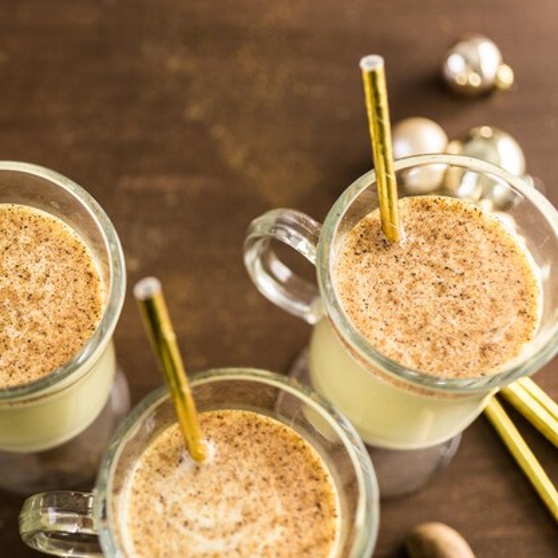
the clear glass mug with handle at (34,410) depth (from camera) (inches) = 21.7
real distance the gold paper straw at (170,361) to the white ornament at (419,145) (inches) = 7.2
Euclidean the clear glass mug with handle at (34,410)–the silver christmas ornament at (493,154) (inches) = 7.9
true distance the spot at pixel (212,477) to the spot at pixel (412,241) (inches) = 4.3
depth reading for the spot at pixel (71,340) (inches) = 21.8
